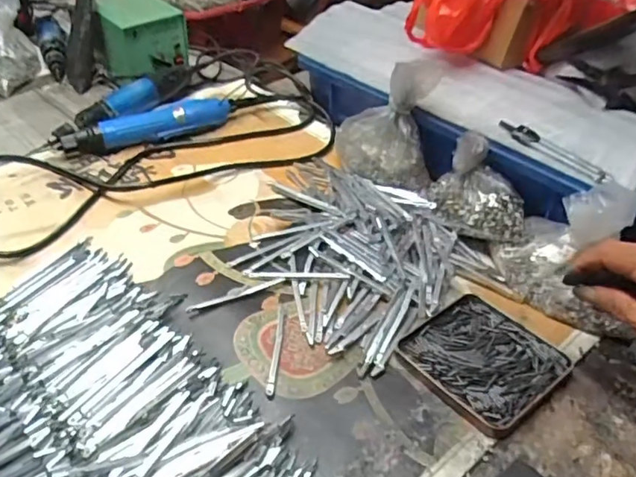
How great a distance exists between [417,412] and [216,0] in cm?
95.0

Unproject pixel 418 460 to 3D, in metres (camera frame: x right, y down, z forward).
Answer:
(0.064, 0.144, 0.371)

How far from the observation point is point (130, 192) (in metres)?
0.578

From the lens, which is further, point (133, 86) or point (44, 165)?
point (133, 86)

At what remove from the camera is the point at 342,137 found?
62.9 cm

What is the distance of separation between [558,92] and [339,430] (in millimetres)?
393

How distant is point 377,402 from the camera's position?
40.4cm

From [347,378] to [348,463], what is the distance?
2.63 inches

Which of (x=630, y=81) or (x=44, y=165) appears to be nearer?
(x=630, y=81)

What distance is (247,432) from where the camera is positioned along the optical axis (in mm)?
341

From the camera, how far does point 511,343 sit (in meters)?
0.450

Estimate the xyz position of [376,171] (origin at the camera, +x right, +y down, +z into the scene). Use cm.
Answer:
(6.0, -7.1, 59.4)

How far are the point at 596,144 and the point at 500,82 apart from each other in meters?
0.116

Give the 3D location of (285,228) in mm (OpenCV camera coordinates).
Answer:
(-33, -10, 552)

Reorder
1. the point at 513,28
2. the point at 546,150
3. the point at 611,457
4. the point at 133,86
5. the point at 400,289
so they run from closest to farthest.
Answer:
the point at 611,457
the point at 400,289
the point at 546,150
the point at 513,28
the point at 133,86

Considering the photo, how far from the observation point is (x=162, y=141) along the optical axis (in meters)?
0.676

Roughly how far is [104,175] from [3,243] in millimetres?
142

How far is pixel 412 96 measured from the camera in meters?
0.573

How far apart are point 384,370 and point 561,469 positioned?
12.7 cm

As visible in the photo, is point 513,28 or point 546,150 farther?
point 513,28

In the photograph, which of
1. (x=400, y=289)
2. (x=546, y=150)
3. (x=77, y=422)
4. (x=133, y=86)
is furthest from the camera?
(x=133, y=86)

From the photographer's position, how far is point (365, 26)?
0.711 metres

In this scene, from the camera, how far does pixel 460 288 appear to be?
501 millimetres
